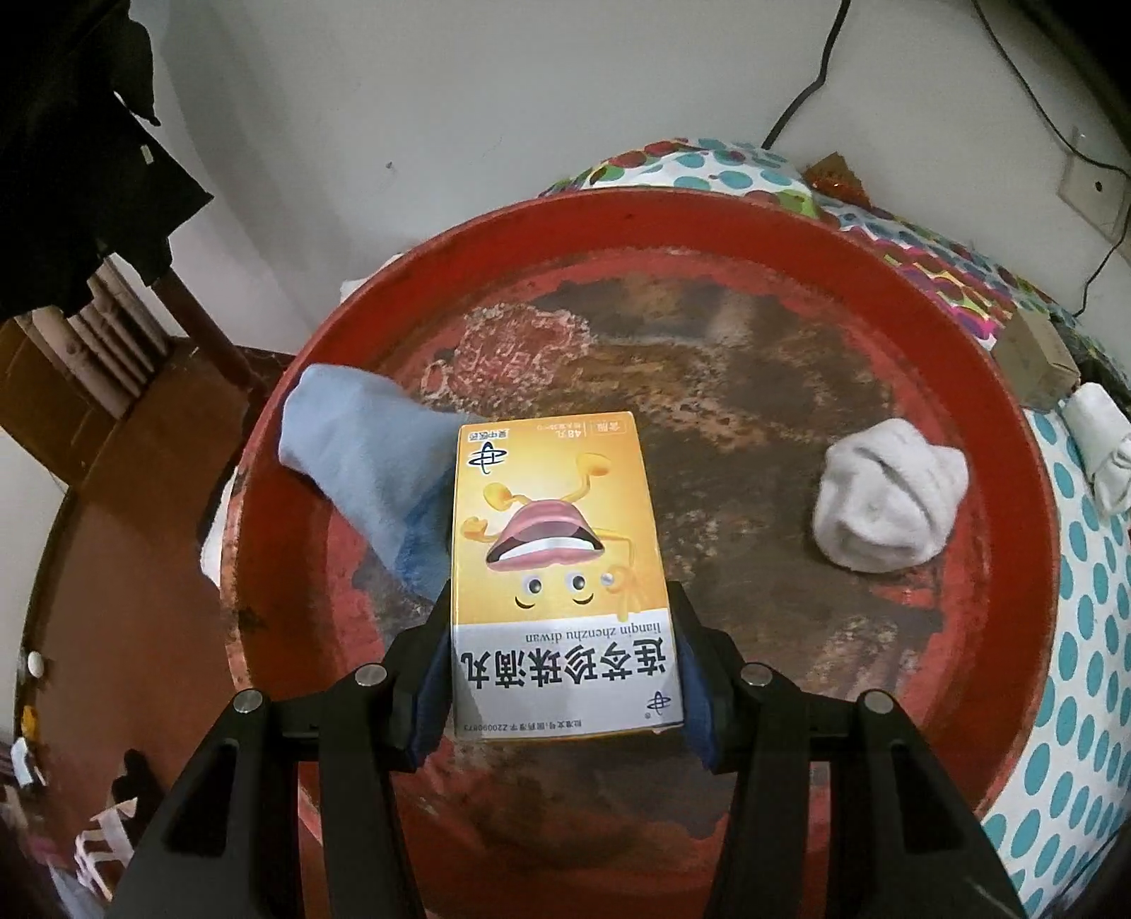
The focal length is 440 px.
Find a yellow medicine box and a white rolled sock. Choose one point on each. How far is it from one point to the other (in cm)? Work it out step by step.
Yellow medicine box: at (558, 565), depth ~ 10.2 cm
White rolled sock: at (886, 495), depth ~ 10.9 cm
Gap in the image plane ~ 10.3 cm
Depth gap = 10.9 - 10.2 = 0.7 cm
Straight-line distance = sqrt(gap in the image plane**2 + depth gap**2) = sqrt(10.3**2 + 0.7**2) = 10.3 cm
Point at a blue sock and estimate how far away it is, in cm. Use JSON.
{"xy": [360, 452], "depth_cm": 12.4}
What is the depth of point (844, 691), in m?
0.11
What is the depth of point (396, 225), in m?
0.52
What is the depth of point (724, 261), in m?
0.22
